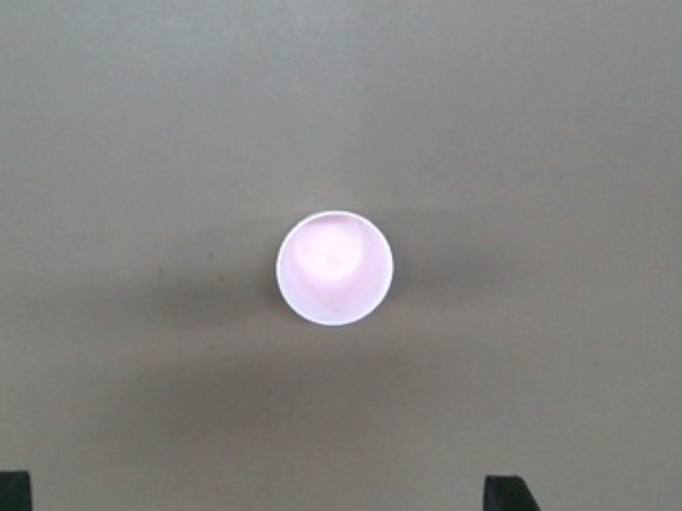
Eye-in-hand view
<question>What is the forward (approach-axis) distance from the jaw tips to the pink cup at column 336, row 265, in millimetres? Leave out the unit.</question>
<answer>401</answer>
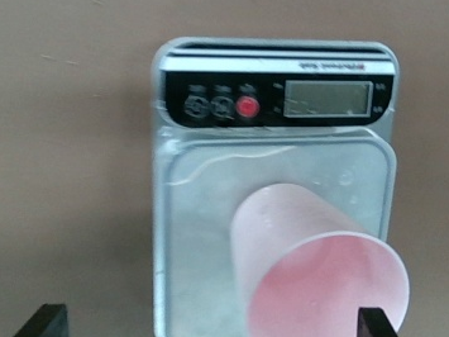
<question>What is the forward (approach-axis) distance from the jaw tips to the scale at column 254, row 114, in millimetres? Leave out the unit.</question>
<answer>126</answer>
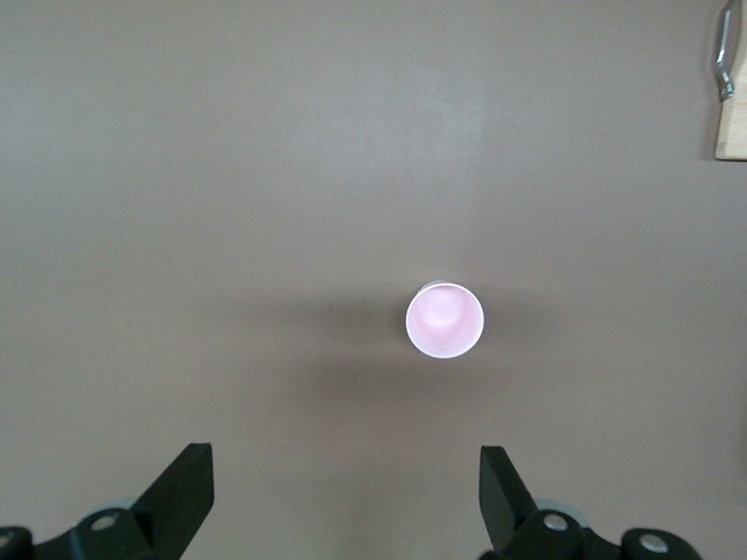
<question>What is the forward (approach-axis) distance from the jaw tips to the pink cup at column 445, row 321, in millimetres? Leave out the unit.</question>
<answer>348</answer>
